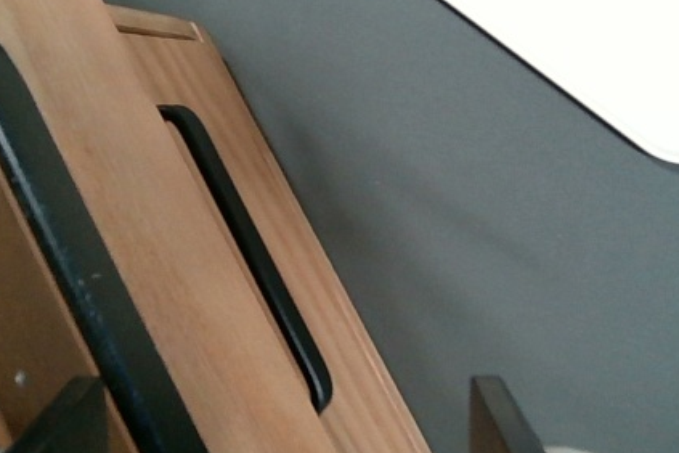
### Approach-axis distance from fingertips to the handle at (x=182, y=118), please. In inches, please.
6.2 in.

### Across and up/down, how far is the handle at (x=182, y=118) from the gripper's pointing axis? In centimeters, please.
Left 5.9 cm, up 6.2 cm.

